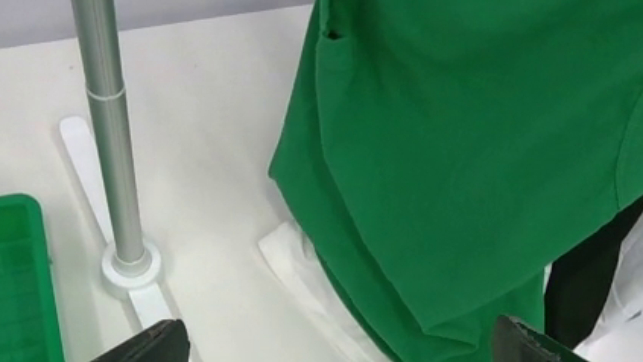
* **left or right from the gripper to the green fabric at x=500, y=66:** right
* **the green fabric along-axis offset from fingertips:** 25.7 cm
